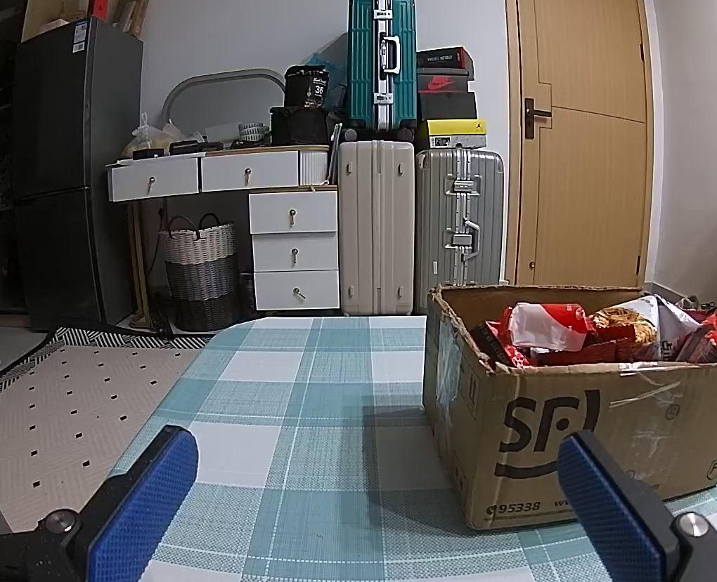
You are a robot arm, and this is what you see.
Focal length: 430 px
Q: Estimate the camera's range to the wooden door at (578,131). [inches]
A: approximately 80.5 inches
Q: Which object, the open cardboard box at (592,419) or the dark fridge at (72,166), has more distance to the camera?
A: the dark fridge
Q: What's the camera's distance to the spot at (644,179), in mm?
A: approximately 2104 millimetres
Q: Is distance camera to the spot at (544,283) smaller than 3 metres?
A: yes
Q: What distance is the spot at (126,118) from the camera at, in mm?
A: approximately 1810 millimetres
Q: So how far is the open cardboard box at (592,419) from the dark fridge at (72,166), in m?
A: approximately 2.028 metres
